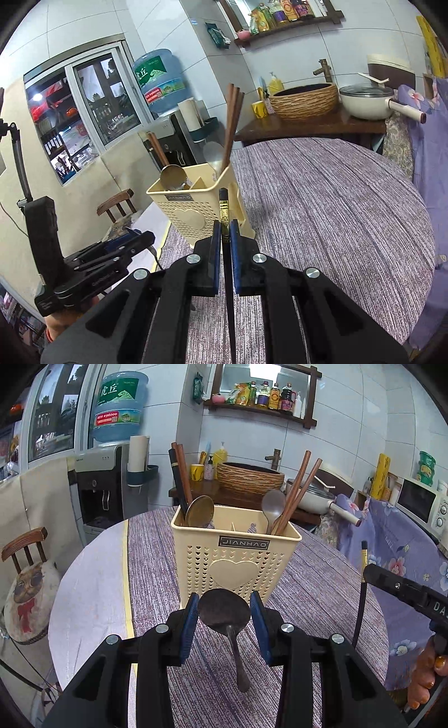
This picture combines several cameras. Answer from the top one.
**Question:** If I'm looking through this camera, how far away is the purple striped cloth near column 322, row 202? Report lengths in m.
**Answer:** 0.306 m

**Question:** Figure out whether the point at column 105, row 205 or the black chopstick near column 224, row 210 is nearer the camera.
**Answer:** The black chopstick near column 224, row 210

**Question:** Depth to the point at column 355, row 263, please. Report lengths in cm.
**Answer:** 17.6 cm

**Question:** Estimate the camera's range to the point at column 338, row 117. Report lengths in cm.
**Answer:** 62.0 cm

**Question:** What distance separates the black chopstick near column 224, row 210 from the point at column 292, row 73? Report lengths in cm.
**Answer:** 115.3 cm

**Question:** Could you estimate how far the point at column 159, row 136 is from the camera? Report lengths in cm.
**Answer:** 93.3 cm

